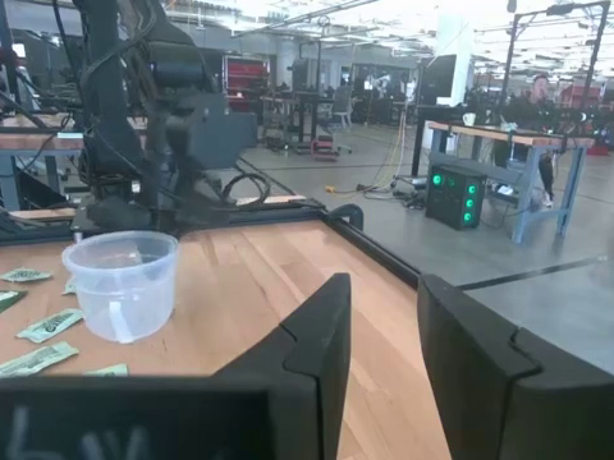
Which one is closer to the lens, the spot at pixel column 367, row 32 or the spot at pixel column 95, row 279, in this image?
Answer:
The spot at pixel column 95, row 279
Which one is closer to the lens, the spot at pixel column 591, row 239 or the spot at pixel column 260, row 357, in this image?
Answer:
The spot at pixel column 260, row 357
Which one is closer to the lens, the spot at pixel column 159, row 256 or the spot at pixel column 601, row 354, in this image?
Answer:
The spot at pixel column 159, row 256
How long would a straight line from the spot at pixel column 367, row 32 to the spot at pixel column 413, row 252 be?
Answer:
11.1 feet
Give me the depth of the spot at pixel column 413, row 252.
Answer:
9.5 feet
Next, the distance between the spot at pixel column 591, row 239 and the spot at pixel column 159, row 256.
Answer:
12.2 feet
